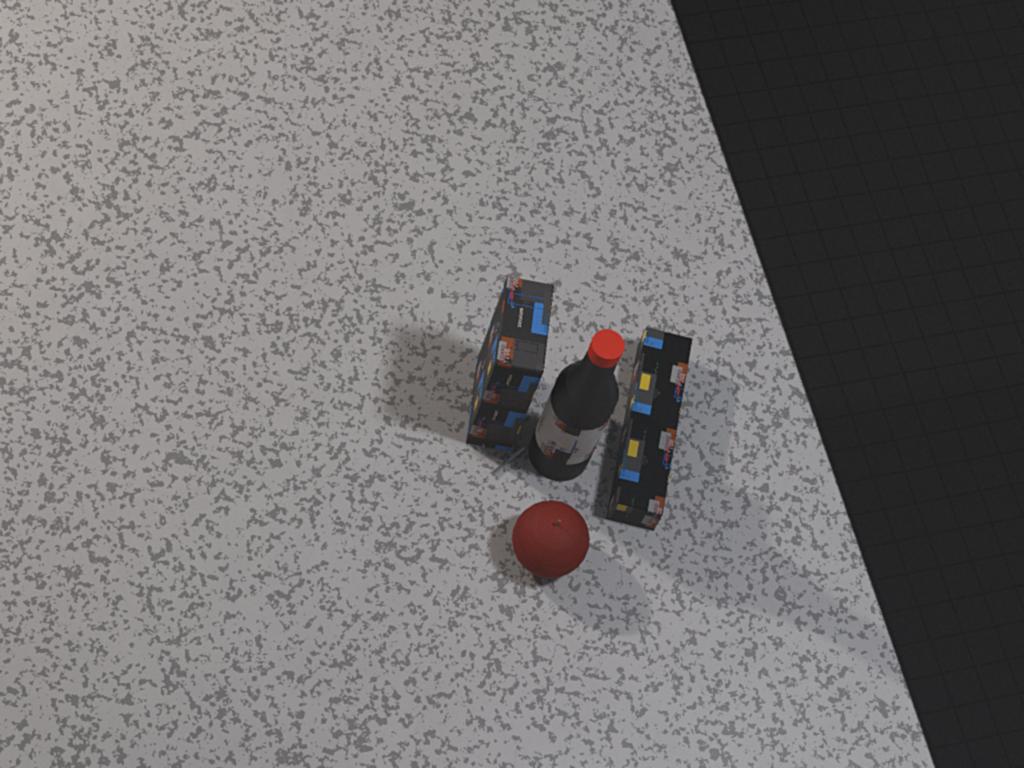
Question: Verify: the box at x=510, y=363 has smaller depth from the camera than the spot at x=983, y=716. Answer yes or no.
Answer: Yes.

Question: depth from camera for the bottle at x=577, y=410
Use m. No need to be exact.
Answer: It's 2.3 m away.

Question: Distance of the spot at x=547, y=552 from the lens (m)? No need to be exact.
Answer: It's roughly 2.4 m from the lens.

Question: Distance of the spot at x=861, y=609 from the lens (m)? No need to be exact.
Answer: About 2.4 m from the camera.

